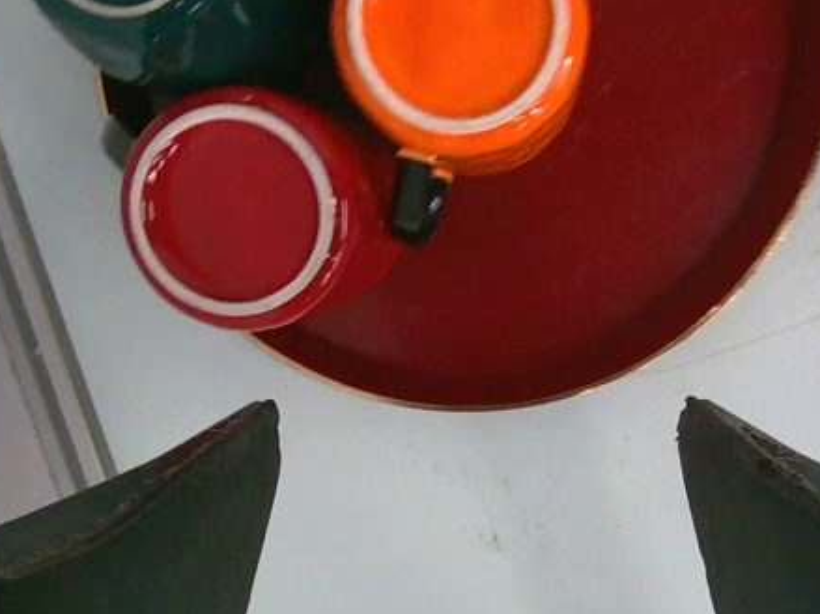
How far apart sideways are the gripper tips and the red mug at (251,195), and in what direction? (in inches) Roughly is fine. 3 in to the left.
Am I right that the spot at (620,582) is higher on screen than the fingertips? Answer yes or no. No.
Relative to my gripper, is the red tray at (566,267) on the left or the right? I'd say right.
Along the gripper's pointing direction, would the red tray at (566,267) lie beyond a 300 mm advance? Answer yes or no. no
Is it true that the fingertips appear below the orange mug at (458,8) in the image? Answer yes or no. Yes.
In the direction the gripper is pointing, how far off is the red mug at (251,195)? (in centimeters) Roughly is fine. Close to 10 cm.
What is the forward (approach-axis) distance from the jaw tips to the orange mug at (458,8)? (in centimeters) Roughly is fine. The orange mug at (458,8): 14 cm.
